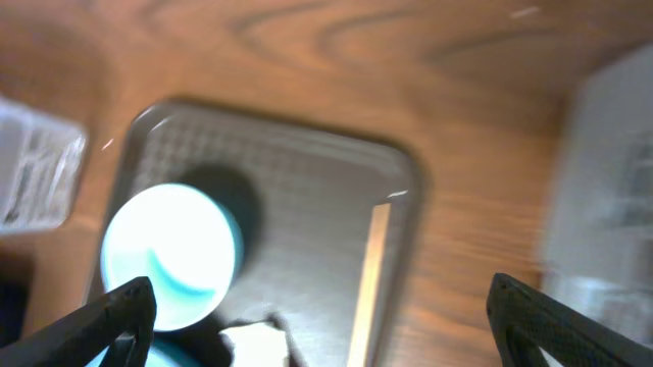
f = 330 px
how about point (x=635, y=76), is it farther than 50 cm from the camera
(Y/N)

N

What's the 3D distance point (x=115, y=335) to point (x=465, y=223)?

The estimated distance from point (x=465, y=223) to point (x=115, y=335) is 26.8 cm.

Can you tell how much farther the camera is from point (x=42, y=159) than from point (x=602, y=173)?

Point (x=42, y=159) is more remote from the camera than point (x=602, y=173) by 7.9 cm.

Estimate, in the real 3D scene, the distance from point (x=431, y=213) to point (x=375, y=350).

Straight-line distance, point (x=431, y=213) to point (x=375, y=350): 12.8 cm.

